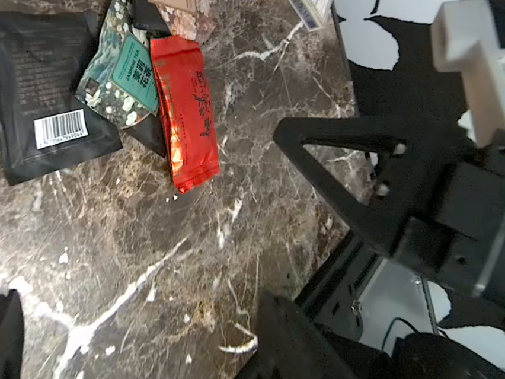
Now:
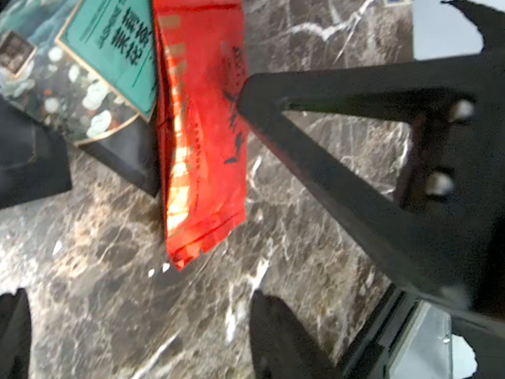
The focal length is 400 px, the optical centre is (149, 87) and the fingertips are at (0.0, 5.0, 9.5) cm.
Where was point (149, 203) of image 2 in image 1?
[161, 160]
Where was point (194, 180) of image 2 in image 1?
[183, 144]
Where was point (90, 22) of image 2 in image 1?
[122, 69]
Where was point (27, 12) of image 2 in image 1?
[95, 68]
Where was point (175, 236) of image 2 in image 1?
[177, 176]
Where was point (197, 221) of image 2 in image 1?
[189, 169]
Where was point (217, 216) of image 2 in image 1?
[201, 167]
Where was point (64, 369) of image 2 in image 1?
[128, 245]
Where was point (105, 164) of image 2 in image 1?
[136, 139]
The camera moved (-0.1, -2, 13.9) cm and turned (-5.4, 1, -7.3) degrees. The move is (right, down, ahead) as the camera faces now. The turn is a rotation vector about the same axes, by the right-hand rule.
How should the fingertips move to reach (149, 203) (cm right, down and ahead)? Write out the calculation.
Same point in image 1: (161, 160)
Lens distortion: small
Without the rotation = (161, 160) rotated by (5.4, -1, 7.3) degrees = (147, 122)
Parallax in y = 122 - 203 = -81 px
Pixels from centre = 122 - 87 = 35 px
Depth = (focal length * move down - pixels from centre * move ahead) / parallax = (400 * (-2) - 35 * 13.9) / (-81) = (-800 - 486.5) / (-81) = -1286.5 / (-81) = 15.9 cm
Right of the camera ~ 0.0 cm
Down from the camera ~ 4.3 cm
Offset = (right, down, depth) - fingertips = (0.0, 4.3, 15.9) - (0.0, 5.0, 9.5) = (0.0, -0.7, 6.4) cm
Would the fingertips close on that exact spot? no
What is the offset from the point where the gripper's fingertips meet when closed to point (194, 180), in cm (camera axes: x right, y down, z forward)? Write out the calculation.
Same point in image 1: (183, 144)
Lens distortion: small
Without the rotation = (183, 144) rotated by (5.4, -1, 7.3) degrees = (171, 109)
Parallax in y = 109 - 180 = -71 px
Pixels from centre = 109 - 87 = 22 px
Depth = (focal length * move down - pixels from centre * move ahead) / parallax = (400 * (-2) - 22 * 13.9) / (-71) = (-800 - 305.8) / (-71) = -1105.8 / (-71) = 15.6 cm
Right of the camera ~ 1.7 cm
Down from the camera ~ 3.4 cm
Offset = (right, down, depth) - fingertips = (1.7, 3.4, 15.6) - (0.0, 5.0, 9.5) = (1.7, -1.6, 6.1) cm
Would the fingertips close on that exact spot? no
